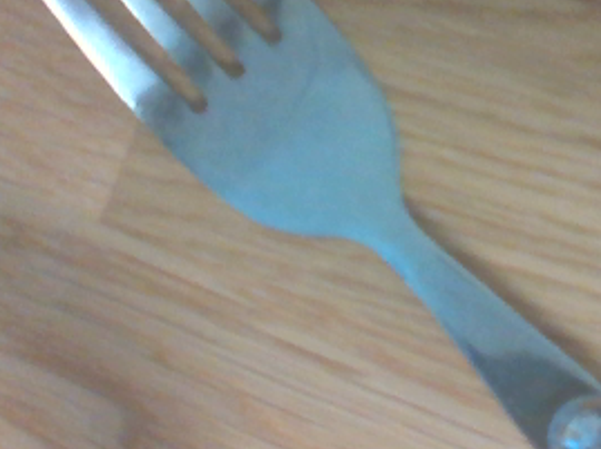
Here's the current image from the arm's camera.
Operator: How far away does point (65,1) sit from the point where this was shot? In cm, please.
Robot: 17.9 centimetres
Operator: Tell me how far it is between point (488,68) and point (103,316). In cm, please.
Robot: 5.9 centimetres
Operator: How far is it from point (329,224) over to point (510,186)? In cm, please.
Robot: 2.4 centimetres
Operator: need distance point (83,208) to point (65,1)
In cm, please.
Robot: 2.7 centimetres
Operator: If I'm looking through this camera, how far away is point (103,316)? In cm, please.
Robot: 17.6 centimetres
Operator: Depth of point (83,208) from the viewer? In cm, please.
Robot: 17.7 centimetres
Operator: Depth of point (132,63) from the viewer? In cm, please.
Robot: 17.7 centimetres
